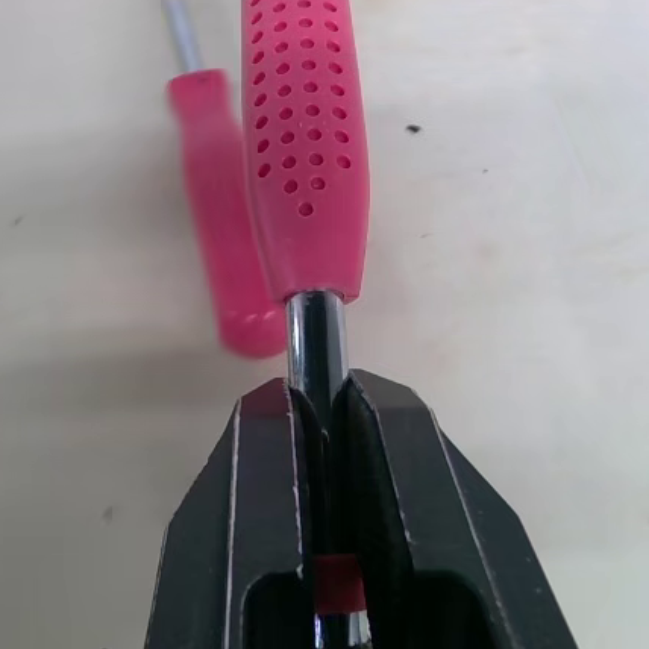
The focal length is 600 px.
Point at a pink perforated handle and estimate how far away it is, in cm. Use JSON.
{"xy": [307, 153], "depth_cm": 10.1}
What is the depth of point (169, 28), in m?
0.182
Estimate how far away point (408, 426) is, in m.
0.072
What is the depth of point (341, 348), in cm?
9.4
